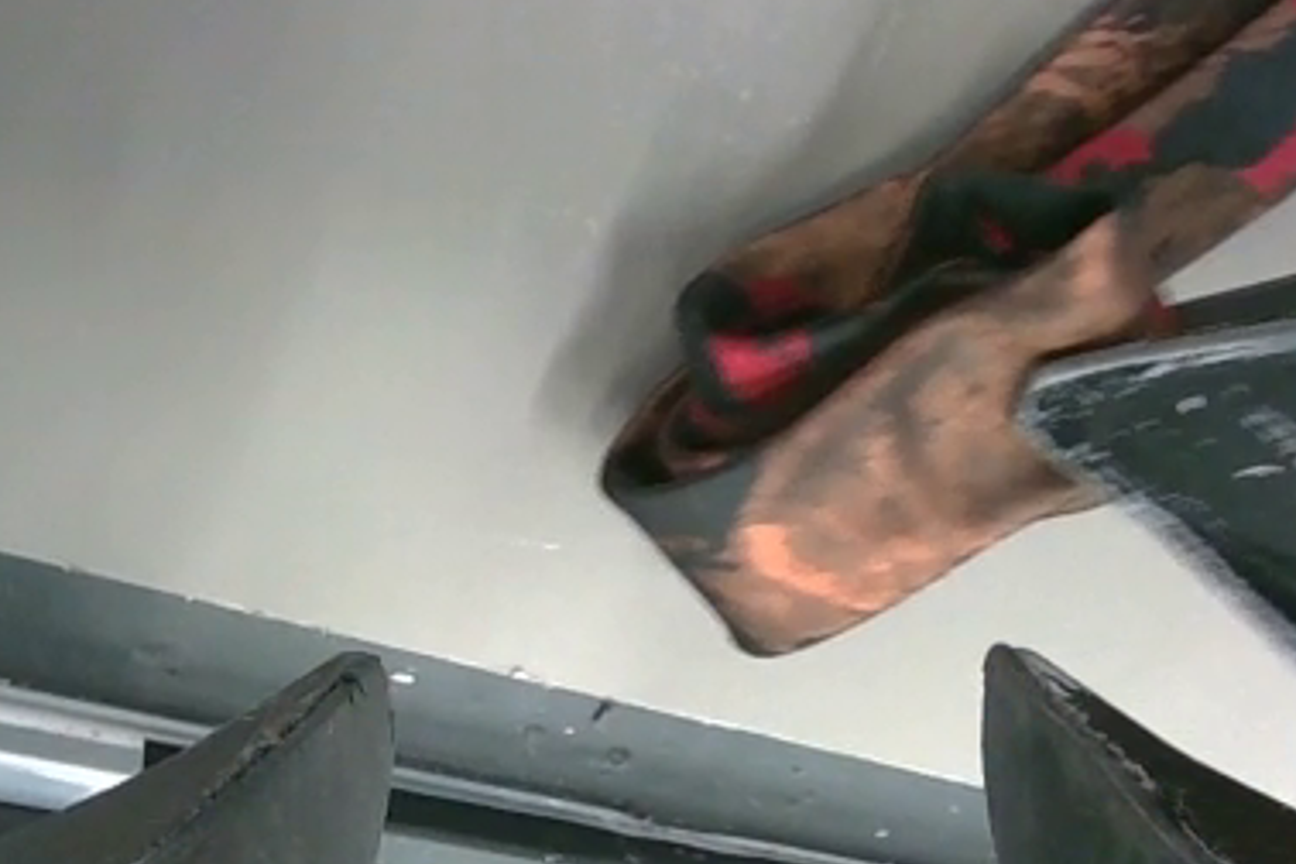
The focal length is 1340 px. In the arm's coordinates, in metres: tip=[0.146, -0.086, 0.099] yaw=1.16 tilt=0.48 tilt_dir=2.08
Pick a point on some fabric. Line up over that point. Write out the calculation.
Fabric: at (828, 457)
Going straight down, the gripper lands at: (522, 375)
Gap right in the picture ~ 0.038 m
Gap up in the picture ~ -0.003 m
Picture right, in the arm's axes = (cos(yaw), sin(yaw)) = (cos(1.16), sin(1.16)) = (0.399, 0.917)
Picture up, in the arm's axes = (-sin(yaw), cos(yaw)) = (-0.917, 0.399)
Move = gap right * picture right + gap up * picture up = 0.038 * (0.399, 0.917) + (-0.003) * (-0.917, 0.399) = (0.018, 0.034) m
Target = tip + move = (0.146, -0.086) + (0.018, 0.034) = (0.164, -0.052) m
Length of the move = sqrt(0.018**2 + 0.034**2) = 0.038 m
Lined up already (within 0.02 m)? 0.038 >= 0.02, so no
